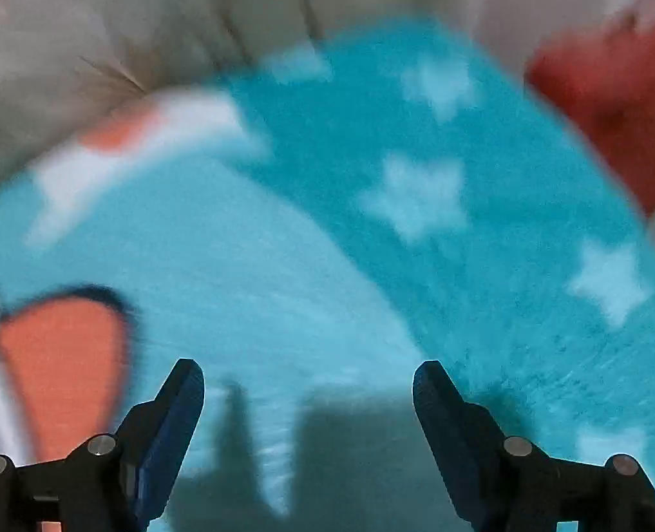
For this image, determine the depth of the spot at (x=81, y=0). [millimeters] 182
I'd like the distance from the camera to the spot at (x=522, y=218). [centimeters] 21.3
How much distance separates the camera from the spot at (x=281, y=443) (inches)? 6.2
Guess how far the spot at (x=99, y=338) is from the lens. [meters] 0.185
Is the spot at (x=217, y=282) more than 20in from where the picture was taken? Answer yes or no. no
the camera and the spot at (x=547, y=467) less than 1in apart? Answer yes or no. no
